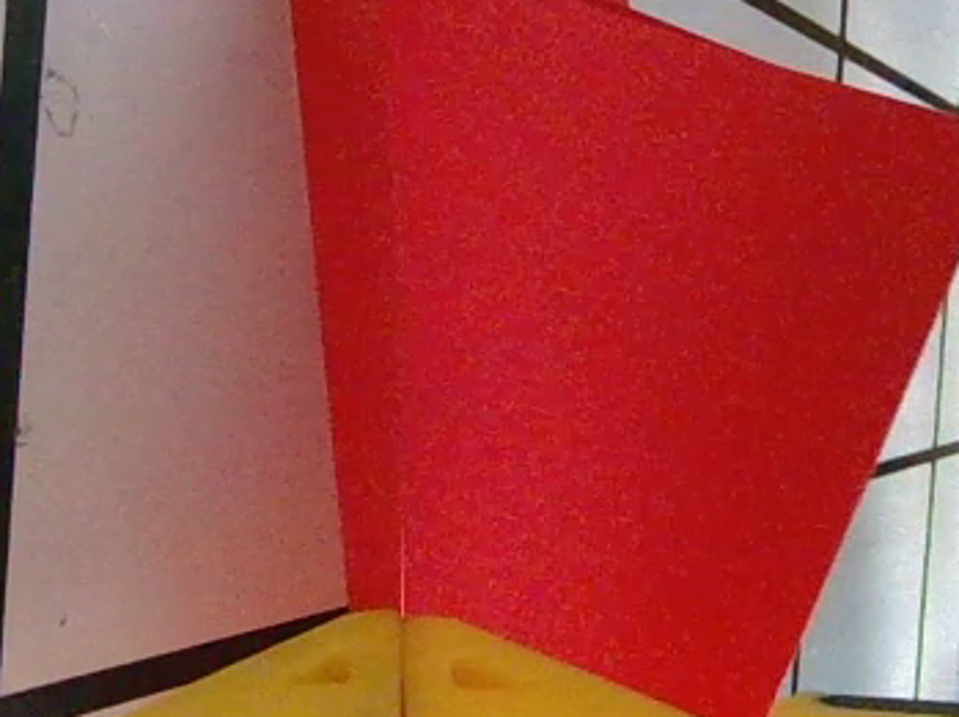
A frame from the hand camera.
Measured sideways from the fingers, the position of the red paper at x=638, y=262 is 3 centimetres to the right.
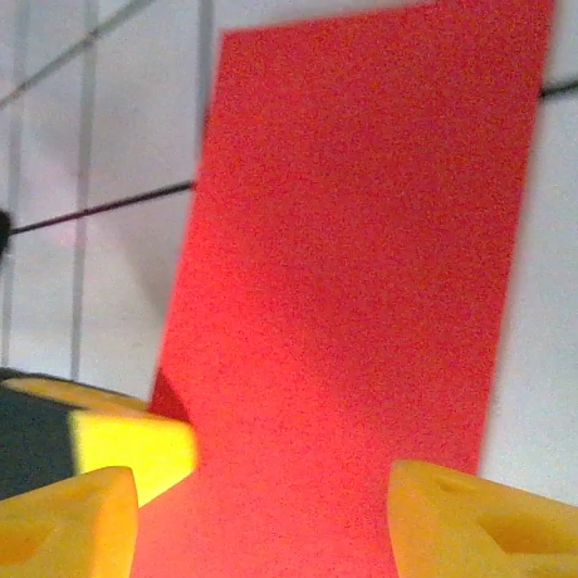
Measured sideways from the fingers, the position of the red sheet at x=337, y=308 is 2 centimetres to the right.
